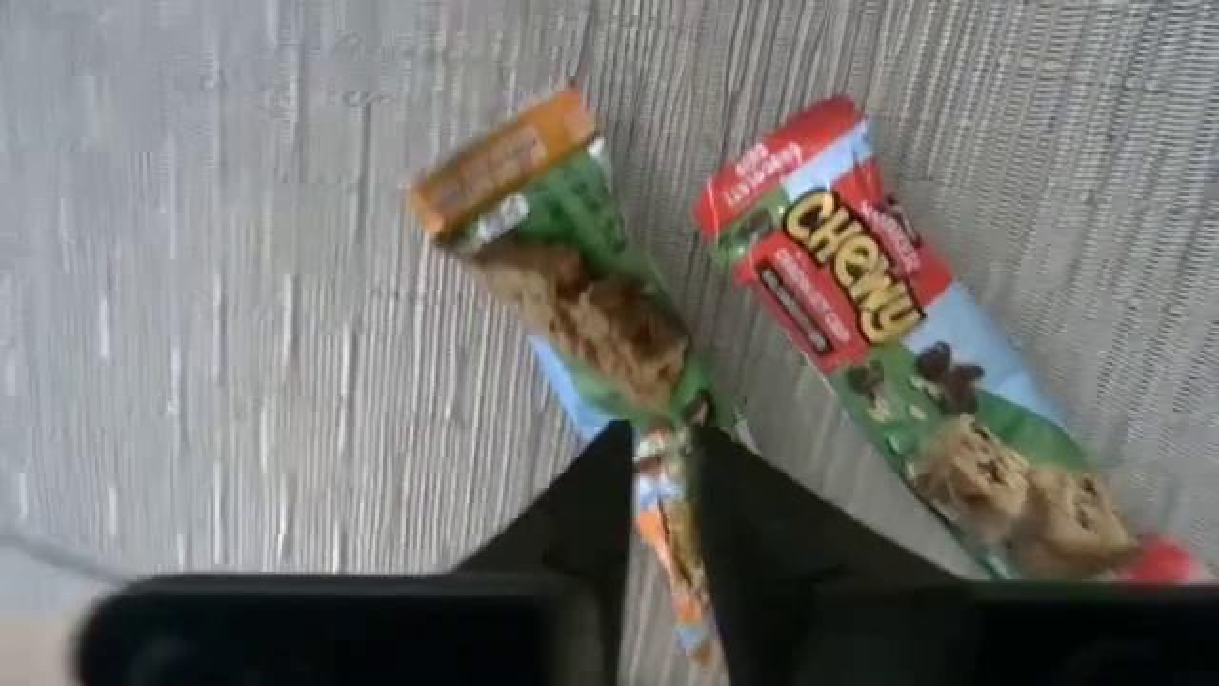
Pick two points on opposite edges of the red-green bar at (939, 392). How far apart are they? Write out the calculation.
Physical size ≈ 3.3 cm
Endpoints: (874, 442), (1006, 342)
Size in pixels = √((1006 - 874)² + (442 - 342)²) = 166 px
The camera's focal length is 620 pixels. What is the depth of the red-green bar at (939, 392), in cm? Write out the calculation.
Distance = focal length × physical size / size in pixels = 620 × 3.3 / 166 = 12.3 cm
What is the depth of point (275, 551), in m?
0.174
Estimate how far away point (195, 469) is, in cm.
17.1
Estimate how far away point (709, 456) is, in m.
0.091
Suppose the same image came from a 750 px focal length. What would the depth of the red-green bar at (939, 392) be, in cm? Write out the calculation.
Distance = focal length × physical size / size in pixels = 750 × 3.3 / 166 = 14.9 cm
